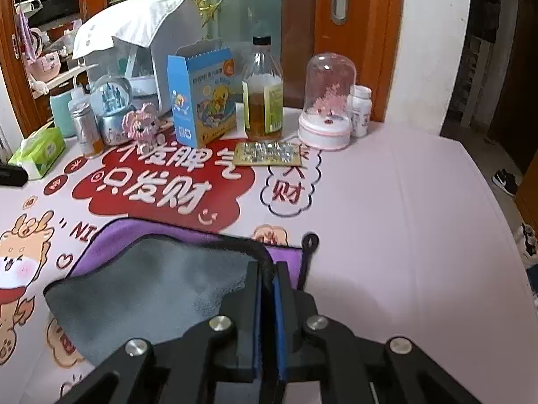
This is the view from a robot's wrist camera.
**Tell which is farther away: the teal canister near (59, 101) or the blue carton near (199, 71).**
teal canister

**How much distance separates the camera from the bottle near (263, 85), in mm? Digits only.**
438

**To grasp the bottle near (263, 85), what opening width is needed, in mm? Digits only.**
71

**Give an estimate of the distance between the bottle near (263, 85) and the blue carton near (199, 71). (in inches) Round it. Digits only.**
4

